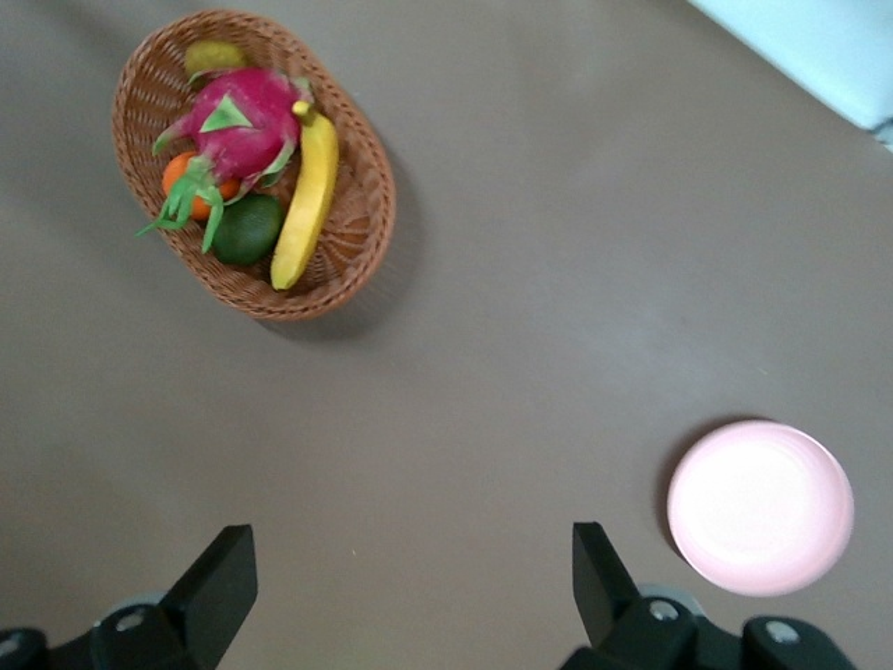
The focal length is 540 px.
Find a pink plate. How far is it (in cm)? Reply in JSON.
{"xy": [761, 496], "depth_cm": 61.4}
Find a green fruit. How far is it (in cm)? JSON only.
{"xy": [249, 229], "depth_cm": 57.0}
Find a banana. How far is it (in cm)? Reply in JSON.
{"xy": [311, 201], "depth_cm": 57.5}
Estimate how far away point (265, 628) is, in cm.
67.8
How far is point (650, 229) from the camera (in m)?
0.614
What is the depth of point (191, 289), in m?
0.651
